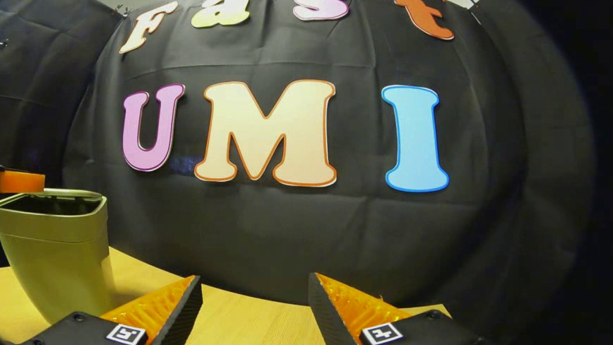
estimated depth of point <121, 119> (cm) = 59.3
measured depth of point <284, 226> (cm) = 52.1
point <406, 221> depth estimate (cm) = 50.1
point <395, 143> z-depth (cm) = 51.7
